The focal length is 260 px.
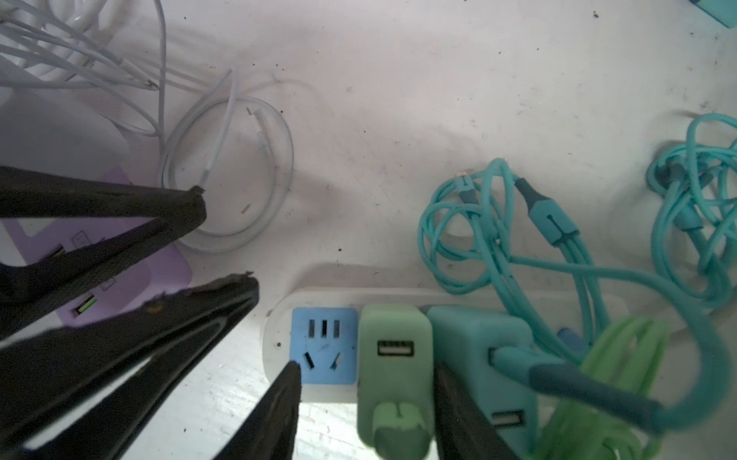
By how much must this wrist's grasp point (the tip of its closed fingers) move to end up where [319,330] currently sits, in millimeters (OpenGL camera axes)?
(-24, 0, -38)

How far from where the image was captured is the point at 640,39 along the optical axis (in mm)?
194

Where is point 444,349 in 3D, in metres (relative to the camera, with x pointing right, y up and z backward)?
(0.028, -0.042, -0.095)

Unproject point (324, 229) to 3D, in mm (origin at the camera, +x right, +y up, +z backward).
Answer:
(-28, -2, -169)

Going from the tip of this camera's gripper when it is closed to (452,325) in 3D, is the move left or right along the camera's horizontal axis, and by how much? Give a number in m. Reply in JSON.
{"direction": "right", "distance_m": 0.032}

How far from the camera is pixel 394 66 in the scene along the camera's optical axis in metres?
0.190

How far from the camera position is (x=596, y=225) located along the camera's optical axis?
0.170 meters

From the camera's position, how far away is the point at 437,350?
0.324 feet

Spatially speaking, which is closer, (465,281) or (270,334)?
(270,334)

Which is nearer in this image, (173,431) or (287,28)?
(173,431)

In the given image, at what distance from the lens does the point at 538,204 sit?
0.469ft

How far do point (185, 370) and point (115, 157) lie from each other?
0.128 metres

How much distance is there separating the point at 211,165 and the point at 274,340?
0.119 m

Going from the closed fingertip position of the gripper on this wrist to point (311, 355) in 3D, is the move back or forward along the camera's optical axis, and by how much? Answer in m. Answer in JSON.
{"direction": "forward", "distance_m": 0.036}

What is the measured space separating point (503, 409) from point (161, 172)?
221 millimetres

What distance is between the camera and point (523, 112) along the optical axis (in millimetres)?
184

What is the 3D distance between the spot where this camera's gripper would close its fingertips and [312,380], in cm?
4.8

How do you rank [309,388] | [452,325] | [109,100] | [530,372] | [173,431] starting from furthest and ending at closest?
[109,100]
[173,431]
[309,388]
[452,325]
[530,372]

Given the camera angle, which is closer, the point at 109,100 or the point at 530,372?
the point at 530,372

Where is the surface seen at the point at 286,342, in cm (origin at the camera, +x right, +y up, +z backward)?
(-4.1, -5.6, -13.2)

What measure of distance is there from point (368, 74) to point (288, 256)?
13.4 cm

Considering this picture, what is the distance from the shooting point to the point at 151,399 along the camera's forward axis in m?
0.072

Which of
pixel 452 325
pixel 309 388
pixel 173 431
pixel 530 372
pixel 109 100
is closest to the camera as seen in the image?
pixel 530 372

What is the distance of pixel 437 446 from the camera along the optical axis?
0.085 meters

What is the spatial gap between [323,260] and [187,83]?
0.514 feet

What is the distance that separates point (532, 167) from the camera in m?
0.177

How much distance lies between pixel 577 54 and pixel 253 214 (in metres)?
0.258
